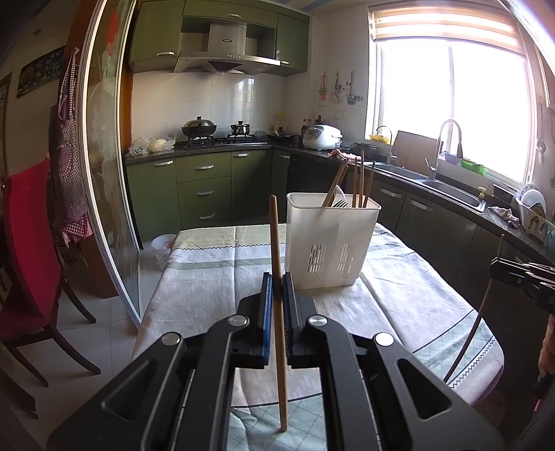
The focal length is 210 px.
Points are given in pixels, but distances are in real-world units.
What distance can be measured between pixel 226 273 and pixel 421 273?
0.426 meters

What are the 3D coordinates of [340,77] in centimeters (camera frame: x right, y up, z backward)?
(60.6, 140.7, -157.4)

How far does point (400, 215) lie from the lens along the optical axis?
0.938m

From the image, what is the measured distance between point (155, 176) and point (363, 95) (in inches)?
71.71

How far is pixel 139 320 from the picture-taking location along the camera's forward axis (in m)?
0.858

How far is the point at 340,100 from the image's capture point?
5.485 feet

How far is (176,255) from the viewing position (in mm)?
426

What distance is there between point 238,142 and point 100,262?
4.918ft

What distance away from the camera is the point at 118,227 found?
3.167 ft

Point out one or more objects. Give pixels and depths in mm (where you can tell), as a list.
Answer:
- cloth-covered table [215, 270]: 398 mm
- red chair [25, 263]
- white slotted utensil holder [332, 239]: 314 mm
- sliding glass door [108, 194]
- sink counter [450, 194]
- wooden chopstick [276, 259]

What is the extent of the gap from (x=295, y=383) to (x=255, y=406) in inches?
2.25

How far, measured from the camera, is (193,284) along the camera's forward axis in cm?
35.6

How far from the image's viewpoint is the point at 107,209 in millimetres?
799

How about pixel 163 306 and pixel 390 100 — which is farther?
pixel 390 100

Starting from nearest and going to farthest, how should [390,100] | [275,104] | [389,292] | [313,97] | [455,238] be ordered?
[389,292] → [455,238] → [390,100] → [313,97] → [275,104]

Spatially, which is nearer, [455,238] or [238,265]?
[238,265]

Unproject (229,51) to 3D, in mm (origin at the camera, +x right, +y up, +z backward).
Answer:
(-416, 1593, -1414)

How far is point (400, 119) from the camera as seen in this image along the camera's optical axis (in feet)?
4.459
